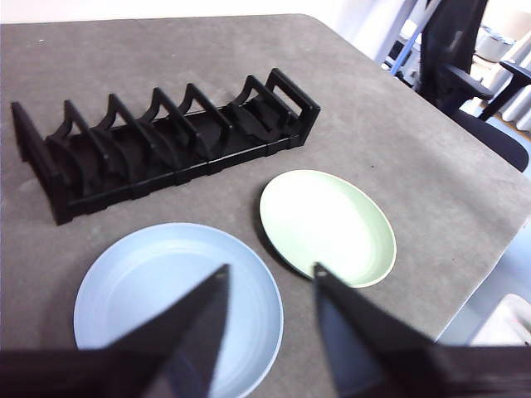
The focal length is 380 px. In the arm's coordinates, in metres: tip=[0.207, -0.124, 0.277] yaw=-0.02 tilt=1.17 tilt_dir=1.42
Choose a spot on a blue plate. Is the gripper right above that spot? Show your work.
Blue plate: at (149, 278)
Where the gripper would land: below the image
Offset right in the image ≈ -0.058 m
Offset up in the image ≈ 0.162 m
Image right, in the arm's axes = (cos(yaw), sin(yaw)) = (cos(-0.02), sin(-0.02)) = (1.000, -0.020)
Image up, in the arm's axes = (-sin(yaw), cos(yaw)) = (0.020, 1.000)
Move = offset right × image right + offset up × image up = -0.058 × (1.000, -0.020) + 0.162 × (0.020, 1.000) = (-0.055, 0.163) m
New position = tip + move = (0.207, -0.124) + (-0.055, 0.163) = (0.152, 0.039) m
Distance to move = √((-0.055)² + 0.163²) = 0.172 m
Lined up (within 0.02 m)? 0.172 ≥ 0.02, so no
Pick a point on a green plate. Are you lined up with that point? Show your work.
Green plate: at (328, 225)
Where the gripper would land: below the image
Offset right in the image ≈ 0.162 m
Offset up in the image ≈ 0.294 m
Image right, in the arm's axes = (cos(yaw), sin(yaw)) = (cos(-0.02), sin(-0.02)) = (1.000, -0.020)
Image up, in the arm's axes = (-sin(yaw), cos(yaw)) = (0.020, 1.000)
Move = offset right × image right + offset up × image up = 0.162 × (1.000, -0.020) + 0.294 × (0.020, 1.000) = (0.168, 0.291) m
New position = tip + move = (0.207, -0.124) + (0.168, 0.291) = (0.375, 0.167) m
Distance to move = √(0.168² + 0.291²) = 0.336 m
Lined up (within 0.02 m)? 0.336 ≥ 0.02, so no
